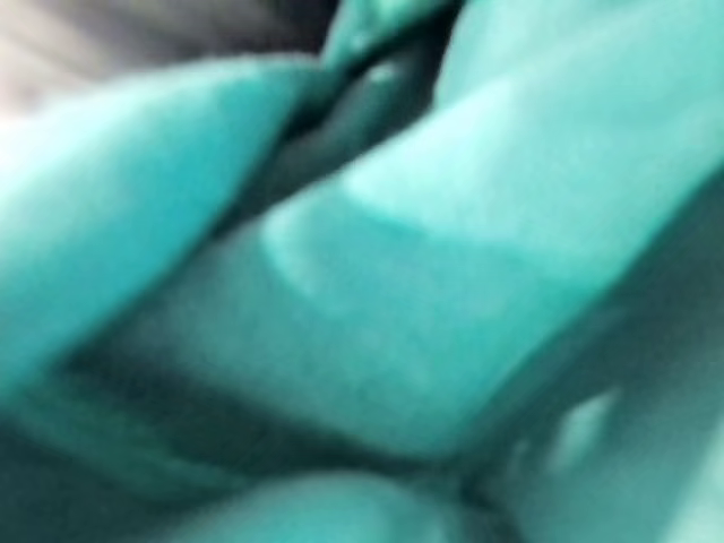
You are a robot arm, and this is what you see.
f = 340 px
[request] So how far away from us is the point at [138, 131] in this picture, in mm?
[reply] The camera is 42 millimeters from the point at [138, 131].
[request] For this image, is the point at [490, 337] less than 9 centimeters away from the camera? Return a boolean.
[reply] True
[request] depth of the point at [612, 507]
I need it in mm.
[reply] Depth: 45 millimeters.
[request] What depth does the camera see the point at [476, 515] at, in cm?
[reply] It's roughly 5.1 centimeters from the lens.
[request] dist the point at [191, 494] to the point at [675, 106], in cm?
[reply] Roughly 8.1 centimeters.
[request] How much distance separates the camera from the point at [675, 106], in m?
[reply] It's 0.043 meters away.
